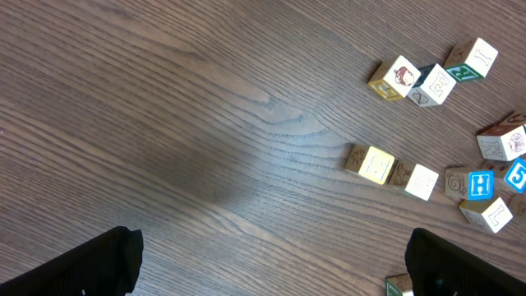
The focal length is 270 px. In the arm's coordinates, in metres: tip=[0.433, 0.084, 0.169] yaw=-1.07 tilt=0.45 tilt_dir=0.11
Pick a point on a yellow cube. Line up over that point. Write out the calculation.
Yellow cube: at (370, 163)
Spot straight below the gripper: (230, 174)
Error right in the picture ≈ 0.133 m
Error up in the picture ≈ 0.014 m
Picture right, in the arm's axes = (cos(yaw), sin(yaw)) = (cos(-1.07), sin(-1.07)) = (0.480, -0.877)
Picture up, in the arm's axes = (-sin(yaw), cos(yaw)) = (0.877, 0.480)
Move = error right × picture right + error up × picture up = 0.133 × (0.480, -0.877) + 0.014 × (0.877, 0.480) = (0.076, -0.110) m
Target = tip + move = (0.433, 0.084) + (0.076, -0.110) = (0.509, -0.026) m
Distance to move = √(0.076² + (-0.110)²) = 0.134 m
Already lined up (within 0.02 m)? 0.134 ≥ 0.02, so no
